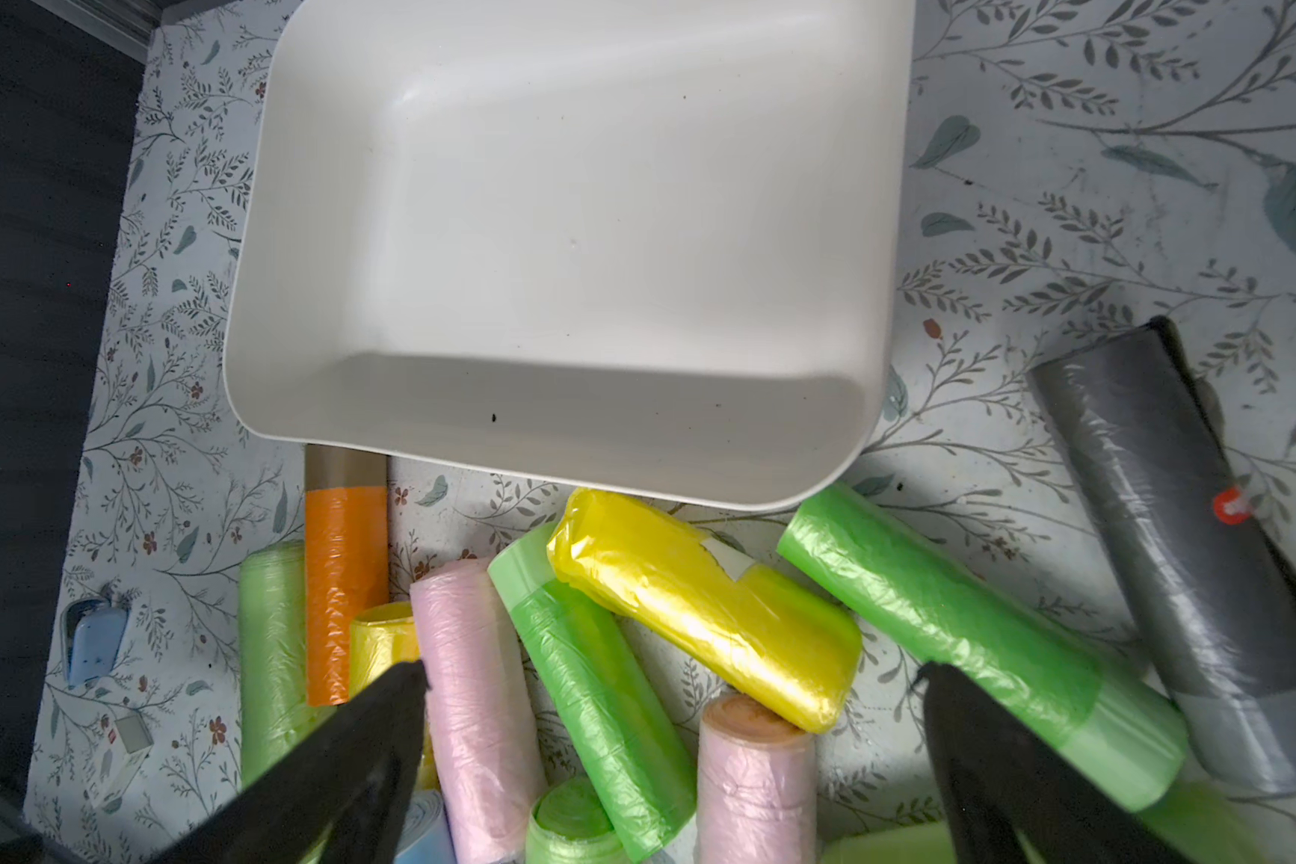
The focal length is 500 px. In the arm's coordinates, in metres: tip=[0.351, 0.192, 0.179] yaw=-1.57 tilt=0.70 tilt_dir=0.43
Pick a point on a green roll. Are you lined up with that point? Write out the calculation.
Green roll: pixel (633, 753)
Where the gripper would land if lowered vertically: (783, 582)
Error right in the image ≈ -0.069 m
Error up in the image ≈ -0.074 m
Image right, in the arm's axes = (cos(yaw), sin(yaw)) = (cos(-1.57), sin(-1.57)) = (0.001, -1.000)
Image up, in the arm's axes = (-sin(yaw), cos(yaw)) = (1.000, 0.001)
Move = error right × image right + error up × image up = -0.069 × (0.001, -1.000) + (-0.074) × (1.000, 0.001) = (-0.074, 0.069) m
New position = tip + move = (0.351, 0.192) + (-0.074, 0.069) = (0.277, 0.261) m
Length of the move = √((-0.074)² + 0.069²) = 0.101 m
Lined up (within 0.02 m)? 0.101 ≥ 0.02, so no
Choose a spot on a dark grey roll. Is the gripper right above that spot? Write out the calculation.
Dark grey roll: pixel (1146, 413)
Where the gripper would land if lowered vertically: (783, 582)
Error right in the image ≈ 0.132 m
Error up in the image ≈ 0.064 m
Image right, in the arm's axes = (cos(yaw), sin(yaw)) = (cos(-1.57), sin(-1.57)) = (0.001, -1.000)
Image up, in the arm's axes = (-sin(yaw), cos(yaw)) = (1.000, 0.001)
Move = error right × image right + error up × image up = 0.132 × (0.001, -1.000) + 0.064 × (1.000, 0.001) = (0.064, -0.132) m
New position = tip + move = (0.351, 0.192) + (0.064, -0.132) = (0.415, 0.060) m
Length of the move = √(0.064² + (-0.132)²) = 0.147 m
Lined up (within 0.02 m)? 0.147 ≥ 0.02, so no
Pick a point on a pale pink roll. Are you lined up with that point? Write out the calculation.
Pale pink roll: pixel (757, 753)
Where the gripper would land if lowered vertically: (783, 582)
Error right in the image ≈ -0.011 m
Error up in the image ≈ -0.063 m
Image right, in the arm's axes = (cos(yaw), sin(yaw)) = (cos(-1.57), sin(-1.57)) = (0.001, -1.000)
Image up, in the arm's axes = (-sin(yaw), cos(yaw)) = (1.000, 0.001)
Move = error right × image right + error up × image up = -0.011 × (0.001, -1.000) + (-0.063) × (1.000, 0.001) = (-0.063, 0.011) m
New position = tip + move = (0.351, 0.192) + (-0.063, 0.011) = (0.288, 0.203) m
Length of the move = √((-0.063)² + 0.011²) = 0.064 m
Lined up (within 0.02 m)? 0.064 ≥ 0.02, so no
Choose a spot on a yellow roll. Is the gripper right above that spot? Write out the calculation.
Yellow roll: pixel (383, 628)
Where the gripper would land if lowered vertically: (783, 582)
Error right in the image ≈ -0.215 m
Error up in the image ≈ -0.033 m
Image right, in the arm's axes = (cos(yaw), sin(yaw)) = (cos(-1.57), sin(-1.57)) = (0.001, -1.000)
Image up, in the arm's axes = (-sin(yaw), cos(yaw)) = (1.000, 0.001)
Move = error right × image right + error up × image up = -0.215 × (0.001, -1.000) + (-0.033) × (1.000, 0.001) = (-0.033, 0.215) m
New position = tip + move = (0.351, 0.192) + (-0.033, 0.215) = (0.318, 0.407) m
Length of the move = √((-0.033)² + 0.215²) = 0.218 m
Lined up (within 0.02 m)? 0.218 ≥ 0.02, so no
